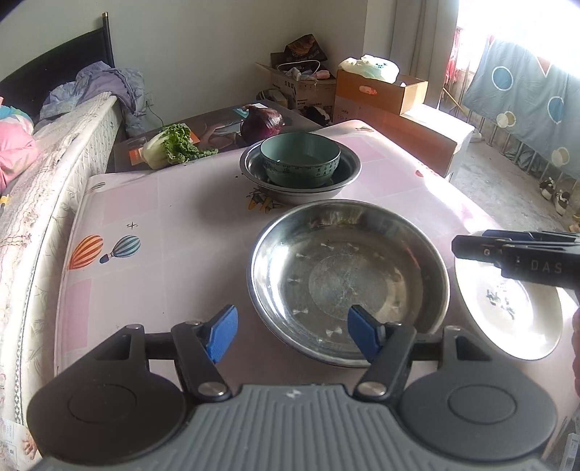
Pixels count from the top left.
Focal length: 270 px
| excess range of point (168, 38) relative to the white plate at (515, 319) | 899 millimetres |
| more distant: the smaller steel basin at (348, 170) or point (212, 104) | point (212, 104) |
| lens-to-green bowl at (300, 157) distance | 405 millimetres |
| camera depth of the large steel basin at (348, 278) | 277 millimetres |
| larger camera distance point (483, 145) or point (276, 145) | point (483, 145) |
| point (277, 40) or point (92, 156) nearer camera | point (92, 156) |
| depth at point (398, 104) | 855 millimetres |
